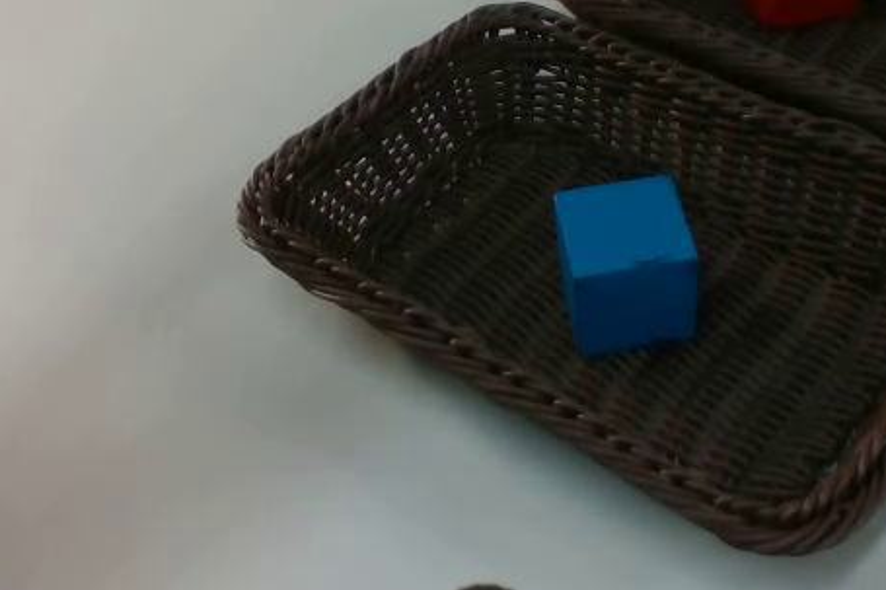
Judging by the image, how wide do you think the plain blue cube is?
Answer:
Around 2.0 inches
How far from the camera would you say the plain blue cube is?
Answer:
Around 18.3 inches
